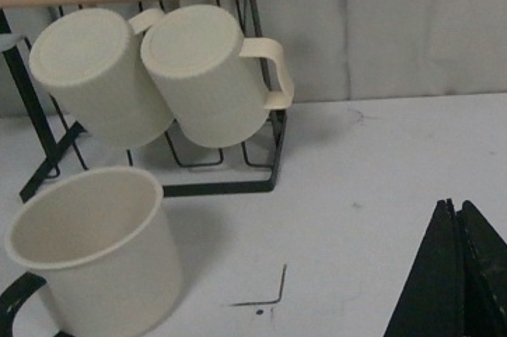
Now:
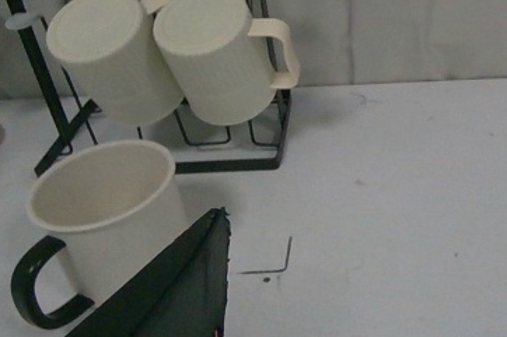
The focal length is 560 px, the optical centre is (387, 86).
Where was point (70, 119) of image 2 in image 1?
[58, 140]
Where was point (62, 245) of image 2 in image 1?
[42, 282]
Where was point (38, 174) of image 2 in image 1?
[23, 199]
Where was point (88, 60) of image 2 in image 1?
[73, 83]
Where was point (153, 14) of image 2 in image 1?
[141, 34]
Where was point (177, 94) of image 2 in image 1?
[167, 116]
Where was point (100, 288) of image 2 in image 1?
[83, 325]
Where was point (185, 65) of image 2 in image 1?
[174, 87]
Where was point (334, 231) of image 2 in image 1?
[330, 258]
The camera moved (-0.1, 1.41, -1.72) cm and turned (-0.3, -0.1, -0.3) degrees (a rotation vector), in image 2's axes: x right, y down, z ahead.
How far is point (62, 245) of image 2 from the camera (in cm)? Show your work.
Match in image 1: (42, 282)
Lens distortion: small
With the camera's turn undone = (42, 282) rotated by (0.3, 0.1, 0.3) degrees = (43, 277)
Shift in y = 277 − 245 = 32 px
Pixels from centre = 277 − 86 = 191 px
Depth = (focal length × move down − pixels from centre × move ahead) / shift = (560 × 1.41 − 191 × (-1.72)) / 32 = (789.6 − (-328.52)) / 32 = 1118.12 / 32 = 34.9 cm
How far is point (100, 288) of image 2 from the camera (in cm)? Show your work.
Match in image 1: (83, 325)
Lens distortion: small
With the camera's turn undone = (83, 325) rotated by (0.3, 0.1, 0.3) degrees = (84, 320)
Shift in y = 320 − 288 = 32 px
Pixels from centre = 320 − 86 = 234 px
Depth = (focal length × move down − pixels from centre × move ahead) / shift = (560 × 1.41 − 234 × (-1.72)) / 32 = (789.6 − (-402.48)) / 32 = 1192.08 / 32 = 37.3 cm
